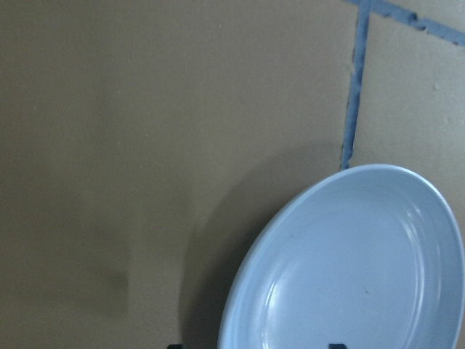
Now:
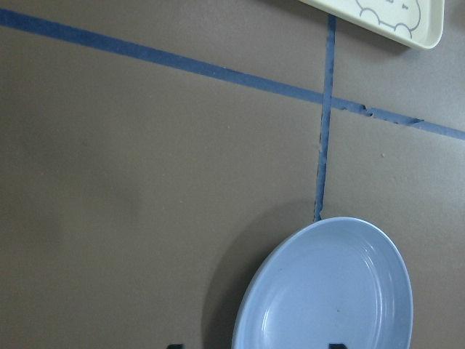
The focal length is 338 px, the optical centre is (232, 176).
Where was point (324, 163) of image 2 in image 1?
[357, 92]
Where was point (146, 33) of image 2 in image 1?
out of view
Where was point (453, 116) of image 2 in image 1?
out of view
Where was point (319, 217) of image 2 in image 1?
[347, 167]
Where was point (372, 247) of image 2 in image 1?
[418, 209]
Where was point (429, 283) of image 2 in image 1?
out of view
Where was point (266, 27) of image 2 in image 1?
out of view
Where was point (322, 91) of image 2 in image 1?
out of view
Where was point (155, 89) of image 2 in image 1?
out of view
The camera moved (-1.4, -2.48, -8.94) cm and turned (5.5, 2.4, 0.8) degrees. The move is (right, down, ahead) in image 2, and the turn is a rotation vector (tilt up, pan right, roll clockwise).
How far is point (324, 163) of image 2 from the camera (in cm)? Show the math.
Match in image 1: (357, 92)
Lens distortion: small
With the camera's turn undone = (357, 92) rotated by (-5.5, -2.4, -0.8) degrees = (338, 125)
Disparity in y = 125 - 163 = -38 px
Pixels from centre = 125 - 176 = -51 px
Depth = (focal length * move down - pixels from centre * move ahead) / disparity = (338 * (-2.48) - (-51) * (-8.94)) / (-38) = (-838.24 - 455.94) / (-38) = -1294.18 / (-38) = 34.1 cm
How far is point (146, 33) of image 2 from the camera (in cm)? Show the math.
Match in image 1: out of view, so can't triangulate
Depth: about 25.6 cm
